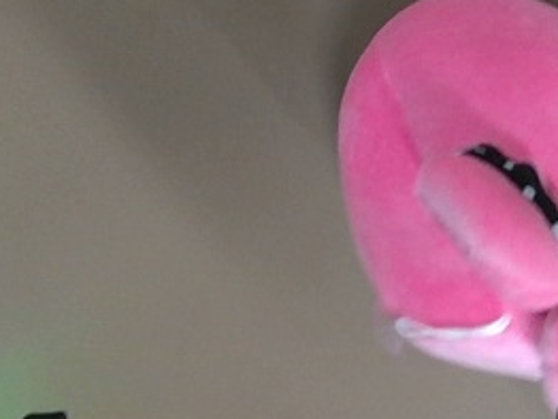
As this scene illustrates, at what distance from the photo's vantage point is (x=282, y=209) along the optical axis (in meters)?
0.49

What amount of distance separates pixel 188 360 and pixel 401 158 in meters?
0.28

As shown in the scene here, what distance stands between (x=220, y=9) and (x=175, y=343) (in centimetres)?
22.3

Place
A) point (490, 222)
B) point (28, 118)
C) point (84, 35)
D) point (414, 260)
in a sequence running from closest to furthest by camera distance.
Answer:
point (490, 222) → point (414, 260) → point (84, 35) → point (28, 118)

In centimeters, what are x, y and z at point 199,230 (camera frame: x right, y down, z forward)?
(-4.8, 1.2, 51.9)

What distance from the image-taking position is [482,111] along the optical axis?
12.08 inches

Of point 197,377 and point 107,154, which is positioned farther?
point 197,377

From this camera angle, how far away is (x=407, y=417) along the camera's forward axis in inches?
20.29

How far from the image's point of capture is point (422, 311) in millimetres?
338

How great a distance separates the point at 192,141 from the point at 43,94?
0.336 ft

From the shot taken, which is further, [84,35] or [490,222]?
[84,35]

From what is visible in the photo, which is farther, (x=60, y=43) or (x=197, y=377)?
(x=197, y=377)

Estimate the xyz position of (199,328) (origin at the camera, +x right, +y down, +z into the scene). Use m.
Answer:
(-0.049, 0.075, 0.546)

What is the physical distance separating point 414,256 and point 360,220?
39 mm

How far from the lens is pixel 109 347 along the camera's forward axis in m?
0.58

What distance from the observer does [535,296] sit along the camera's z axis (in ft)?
0.83

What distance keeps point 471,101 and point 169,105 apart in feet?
0.76

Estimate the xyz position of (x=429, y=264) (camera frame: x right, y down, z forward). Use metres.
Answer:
(0.060, 0.022, 0.325)

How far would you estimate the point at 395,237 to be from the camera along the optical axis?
1.108 ft

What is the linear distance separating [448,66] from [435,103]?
0.02 metres

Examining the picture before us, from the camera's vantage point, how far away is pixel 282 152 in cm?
48.0

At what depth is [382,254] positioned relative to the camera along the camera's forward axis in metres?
0.35

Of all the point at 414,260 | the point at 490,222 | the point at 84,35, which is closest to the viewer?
the point at 490,222
